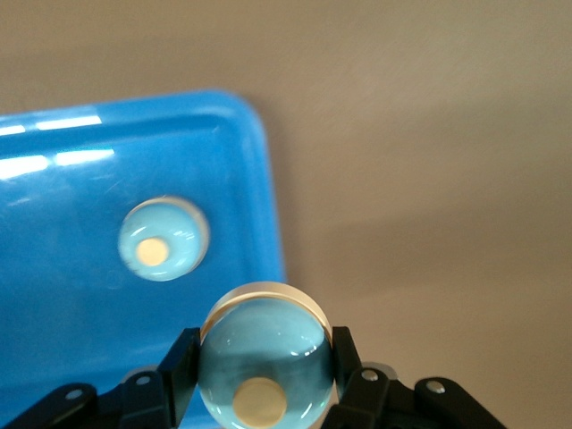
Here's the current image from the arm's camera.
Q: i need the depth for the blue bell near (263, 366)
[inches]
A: Looks like 5.0 in.
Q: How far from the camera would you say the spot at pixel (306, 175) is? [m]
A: I'd say 0.276 m.
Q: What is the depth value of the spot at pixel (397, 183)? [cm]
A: 28.2 cm.
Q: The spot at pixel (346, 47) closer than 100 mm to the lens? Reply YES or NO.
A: NO
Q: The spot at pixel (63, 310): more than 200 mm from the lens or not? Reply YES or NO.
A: YES
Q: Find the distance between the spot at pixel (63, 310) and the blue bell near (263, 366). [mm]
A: Looks like 241 mm.
